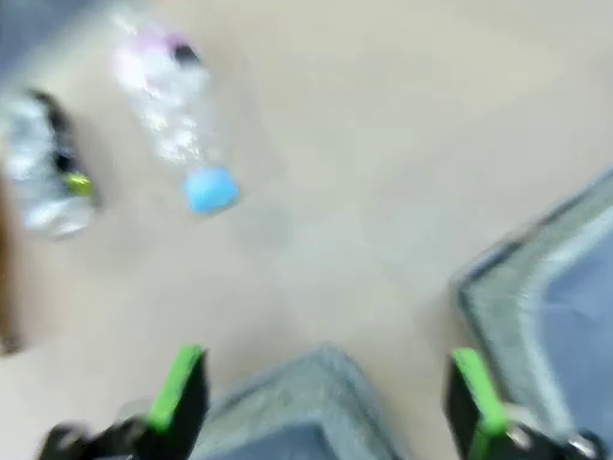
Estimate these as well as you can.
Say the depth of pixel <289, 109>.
0.318 meters
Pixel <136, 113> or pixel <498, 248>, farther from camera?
pixel <136, 113>
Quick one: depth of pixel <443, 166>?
0.293 meters
